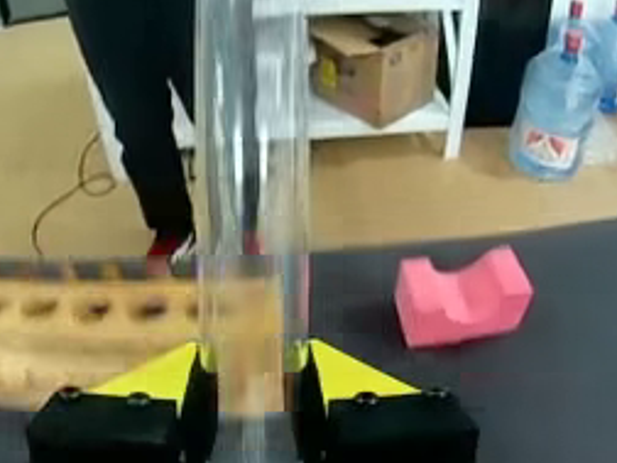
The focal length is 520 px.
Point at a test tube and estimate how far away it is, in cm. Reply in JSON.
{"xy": [250, 40], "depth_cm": 9.9}
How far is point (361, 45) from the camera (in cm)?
144.8
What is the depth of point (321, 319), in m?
0.333
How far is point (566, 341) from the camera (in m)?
0.294
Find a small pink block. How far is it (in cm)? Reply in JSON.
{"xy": [481, 300], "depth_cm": 30.5}
